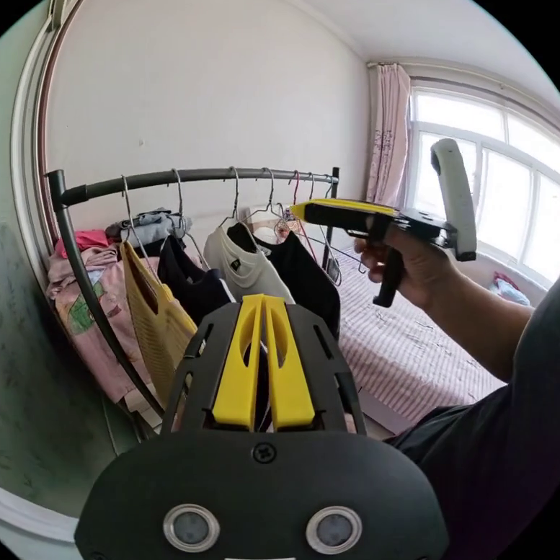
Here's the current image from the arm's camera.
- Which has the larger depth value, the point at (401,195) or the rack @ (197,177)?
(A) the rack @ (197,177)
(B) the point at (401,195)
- B
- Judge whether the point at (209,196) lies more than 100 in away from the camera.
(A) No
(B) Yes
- A
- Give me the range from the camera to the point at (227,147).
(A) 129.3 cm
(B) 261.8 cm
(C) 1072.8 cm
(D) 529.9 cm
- A
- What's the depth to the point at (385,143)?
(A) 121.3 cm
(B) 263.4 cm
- B
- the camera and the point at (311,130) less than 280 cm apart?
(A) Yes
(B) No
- A
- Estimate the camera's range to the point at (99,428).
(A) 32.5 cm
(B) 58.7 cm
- B
